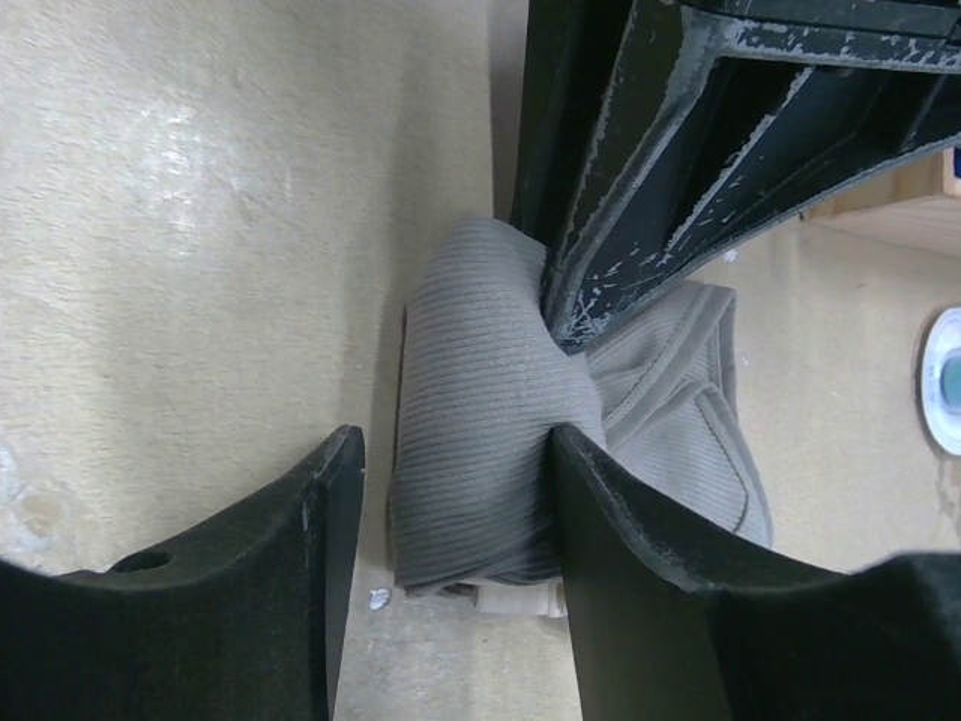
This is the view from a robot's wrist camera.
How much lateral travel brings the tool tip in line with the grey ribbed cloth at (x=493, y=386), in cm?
Estimate: 0.8 centimeters to the right.
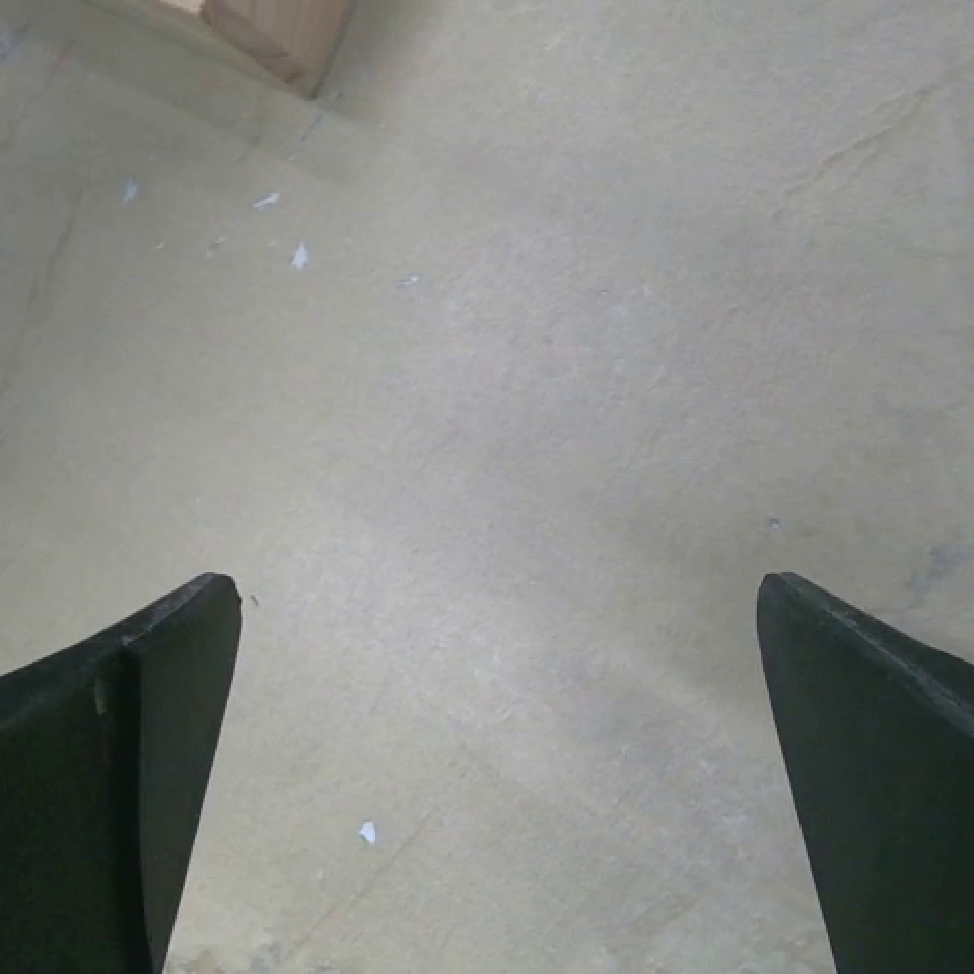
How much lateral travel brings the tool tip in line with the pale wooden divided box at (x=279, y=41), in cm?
Estimate: 5.9 centimeters to the left.
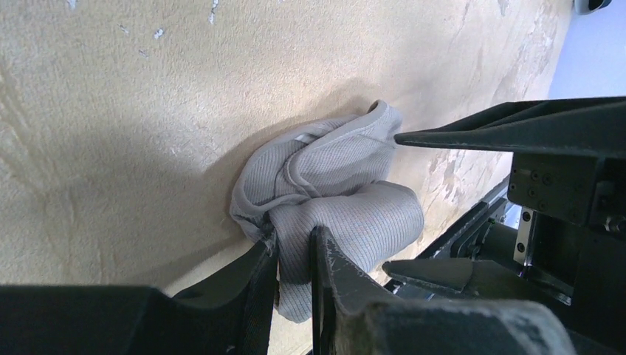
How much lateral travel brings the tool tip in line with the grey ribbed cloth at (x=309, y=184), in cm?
Estimate: 0.4 centimeters to the right.
